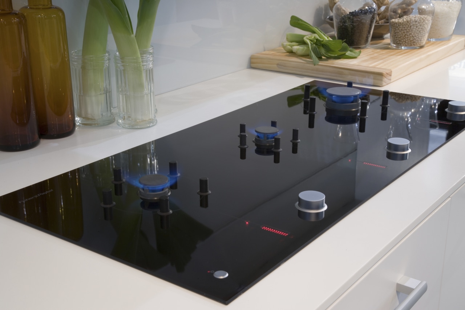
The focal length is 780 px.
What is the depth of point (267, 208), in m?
1.38
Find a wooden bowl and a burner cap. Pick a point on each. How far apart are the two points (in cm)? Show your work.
Wooden bowl: at (376, 30), depth ≈ 254.8 cm
Burner cap: at (343, 95), depth ≈ 189.3 cm
Gap in the image plane ≈ 33.0 cm
Depth gap = 254.8 − 189.3 = 65.5 cm
Total distance = √(gap in the image plane² + depth gap²) = √(33.0² + 65.5²) = 73.3 cm
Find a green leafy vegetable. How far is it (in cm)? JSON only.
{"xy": [315, 43], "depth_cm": 224.7}
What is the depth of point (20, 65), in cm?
155.5
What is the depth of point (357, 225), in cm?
133.7
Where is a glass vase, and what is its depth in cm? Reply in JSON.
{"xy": [136, 90], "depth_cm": 172.9}
